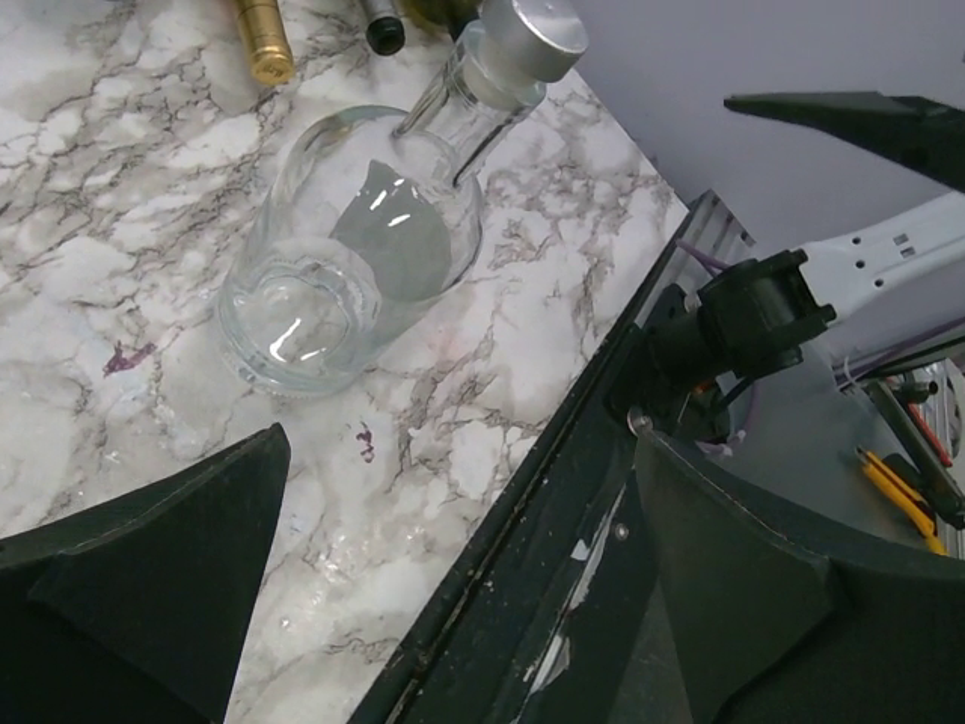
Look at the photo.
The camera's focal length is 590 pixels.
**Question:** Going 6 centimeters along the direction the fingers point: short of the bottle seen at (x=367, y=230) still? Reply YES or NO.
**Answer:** YES.

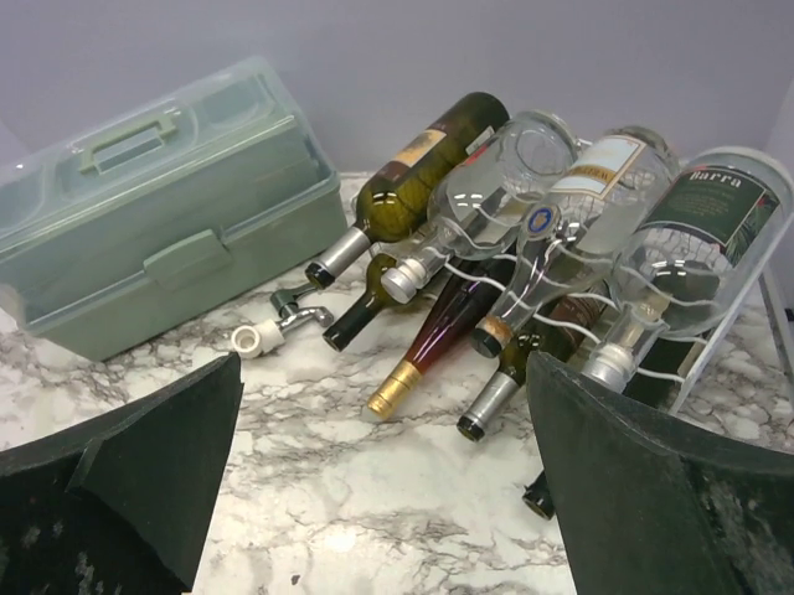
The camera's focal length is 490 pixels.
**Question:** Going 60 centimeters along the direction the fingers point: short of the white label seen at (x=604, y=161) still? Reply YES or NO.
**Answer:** NO.

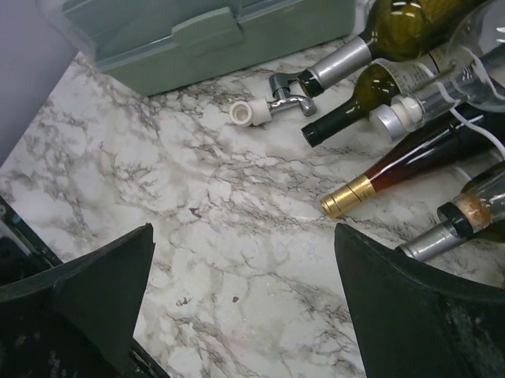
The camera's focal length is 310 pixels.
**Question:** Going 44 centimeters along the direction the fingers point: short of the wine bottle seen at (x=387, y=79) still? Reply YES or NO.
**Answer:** NO.

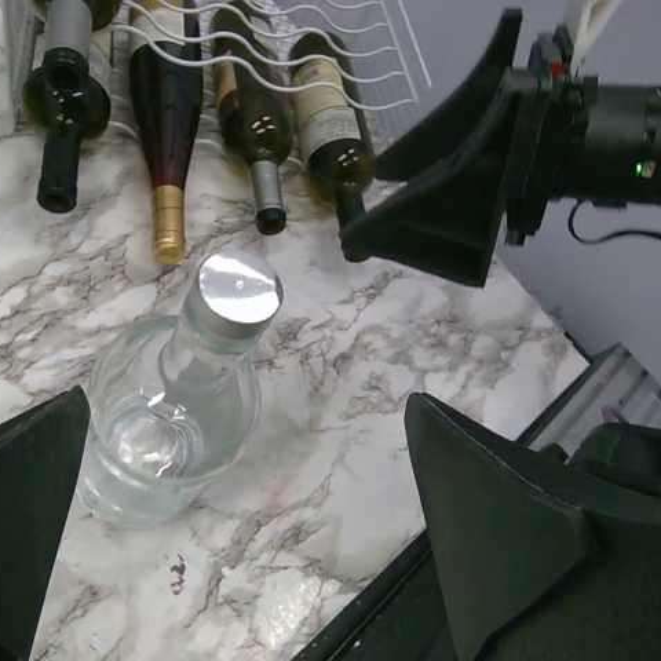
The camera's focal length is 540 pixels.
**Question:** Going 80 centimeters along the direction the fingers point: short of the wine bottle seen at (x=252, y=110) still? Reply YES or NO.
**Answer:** NO.

